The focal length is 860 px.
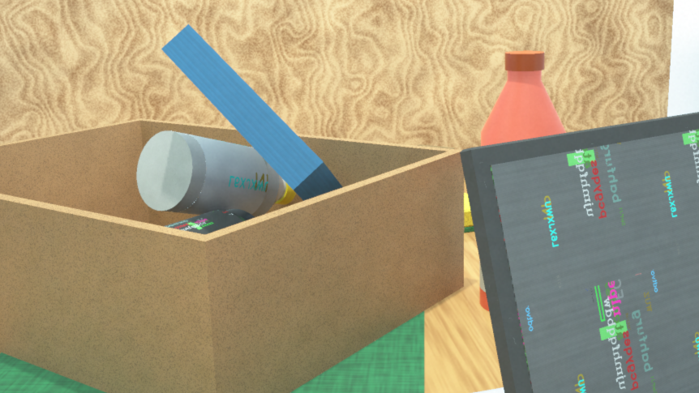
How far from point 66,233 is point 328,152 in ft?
0.953

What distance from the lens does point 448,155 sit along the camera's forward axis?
27.40 inches

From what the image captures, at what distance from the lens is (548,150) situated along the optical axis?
1.298ft

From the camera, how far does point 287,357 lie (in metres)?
0.553

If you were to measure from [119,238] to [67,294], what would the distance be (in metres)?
0.076

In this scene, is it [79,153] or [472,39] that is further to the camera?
[472,39]

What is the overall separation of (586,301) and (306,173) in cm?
24.3

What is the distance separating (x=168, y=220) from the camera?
93.9cm

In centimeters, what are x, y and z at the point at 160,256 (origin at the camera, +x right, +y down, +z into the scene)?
(-11.1, 3.5, 50.5)

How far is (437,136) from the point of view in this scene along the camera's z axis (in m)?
1.294

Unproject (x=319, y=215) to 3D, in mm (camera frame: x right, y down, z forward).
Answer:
(-20, 12, 562)

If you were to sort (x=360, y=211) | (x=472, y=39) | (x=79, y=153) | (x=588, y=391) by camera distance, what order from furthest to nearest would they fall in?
(x=472, y=39) > (x=79, y=153) > (x=360, y=211) > (x=588, y=391)

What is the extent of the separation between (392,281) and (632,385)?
26.2cm

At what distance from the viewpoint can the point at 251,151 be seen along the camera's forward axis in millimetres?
749

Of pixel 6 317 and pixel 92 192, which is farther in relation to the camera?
pixel 92 192

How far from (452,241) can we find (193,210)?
0.215 m

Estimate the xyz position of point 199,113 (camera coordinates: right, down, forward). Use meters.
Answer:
(-0.218, -0.120, 1.249)

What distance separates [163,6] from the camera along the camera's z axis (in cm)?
120.9

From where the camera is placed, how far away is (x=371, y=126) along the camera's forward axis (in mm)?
1280

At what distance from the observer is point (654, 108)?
1.320 metres

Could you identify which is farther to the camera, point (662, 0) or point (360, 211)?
point (662, 0)

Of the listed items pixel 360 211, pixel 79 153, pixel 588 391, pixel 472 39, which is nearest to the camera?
pixel 588 391

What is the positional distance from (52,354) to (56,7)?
28.83 inches
